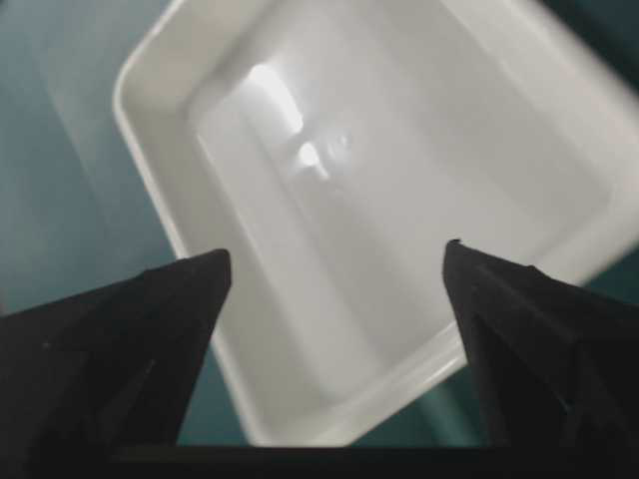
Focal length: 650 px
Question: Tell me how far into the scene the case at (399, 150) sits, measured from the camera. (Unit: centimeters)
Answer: Somewhere near 33.1cm.

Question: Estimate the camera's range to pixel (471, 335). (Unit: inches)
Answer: Pixel (471, 335) sits about 5.5in away.

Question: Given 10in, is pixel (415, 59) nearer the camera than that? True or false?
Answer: false

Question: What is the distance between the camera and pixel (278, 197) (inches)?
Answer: About 14.6in.

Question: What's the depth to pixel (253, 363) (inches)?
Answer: The camera is 13.1in from pixel (253, 363).

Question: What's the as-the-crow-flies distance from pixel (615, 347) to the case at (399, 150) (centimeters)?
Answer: 25.3cm or so.

